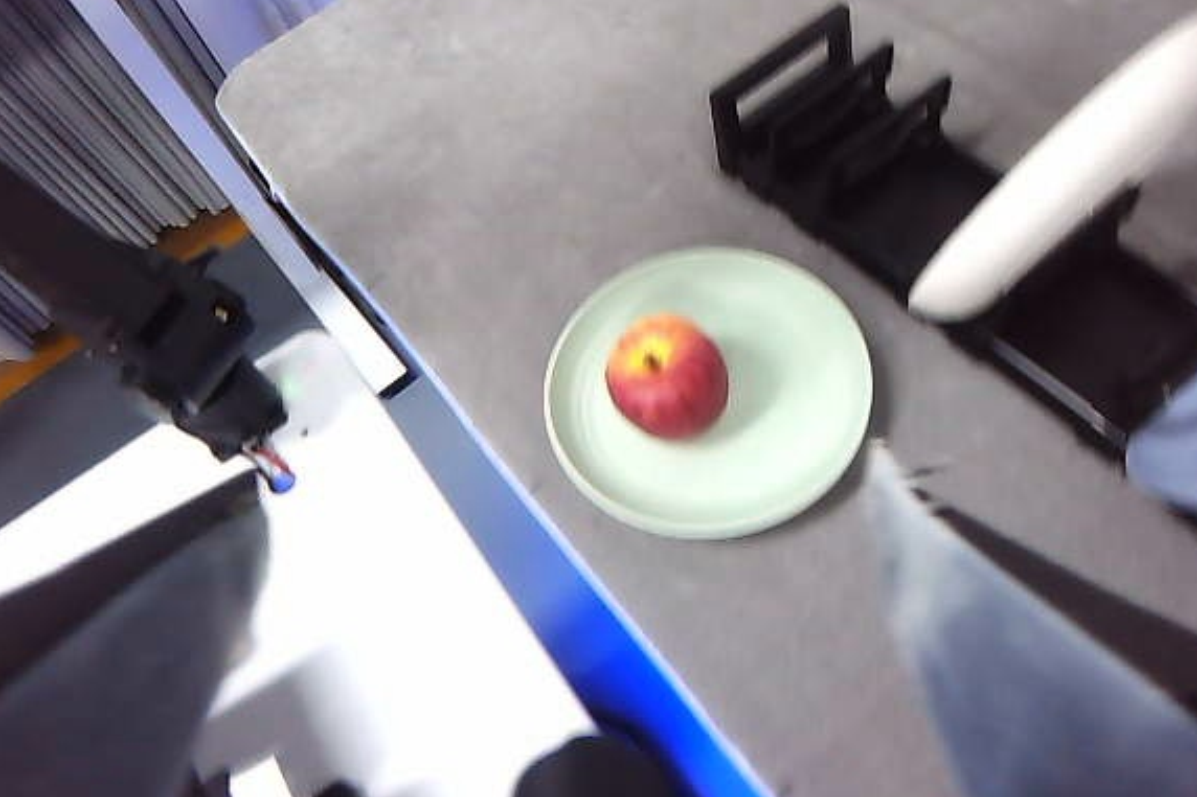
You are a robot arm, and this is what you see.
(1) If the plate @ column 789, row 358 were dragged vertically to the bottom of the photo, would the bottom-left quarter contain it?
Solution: no
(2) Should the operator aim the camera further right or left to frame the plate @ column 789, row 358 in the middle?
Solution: right
